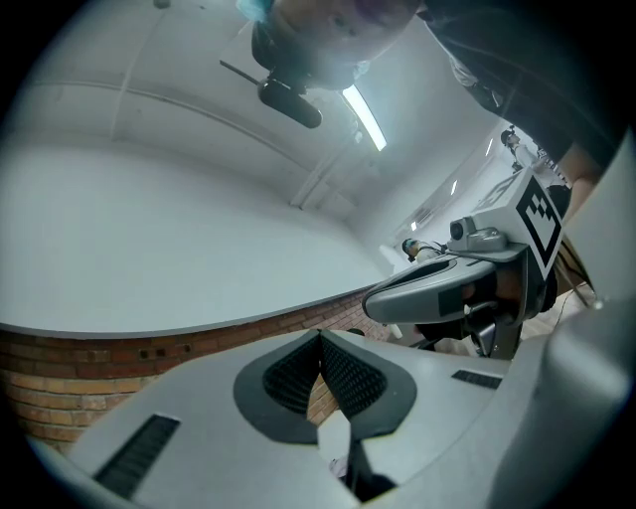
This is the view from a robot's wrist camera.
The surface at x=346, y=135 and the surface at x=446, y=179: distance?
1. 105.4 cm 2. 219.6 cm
2.
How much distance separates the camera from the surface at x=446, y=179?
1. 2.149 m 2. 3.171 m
1.
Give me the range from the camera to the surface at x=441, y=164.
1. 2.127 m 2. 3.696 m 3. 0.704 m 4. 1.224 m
1.
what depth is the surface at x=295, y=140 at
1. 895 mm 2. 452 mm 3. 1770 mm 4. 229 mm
3.
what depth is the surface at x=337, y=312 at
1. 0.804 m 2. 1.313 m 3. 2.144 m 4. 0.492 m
2.
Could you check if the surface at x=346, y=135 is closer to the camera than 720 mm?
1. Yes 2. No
2.
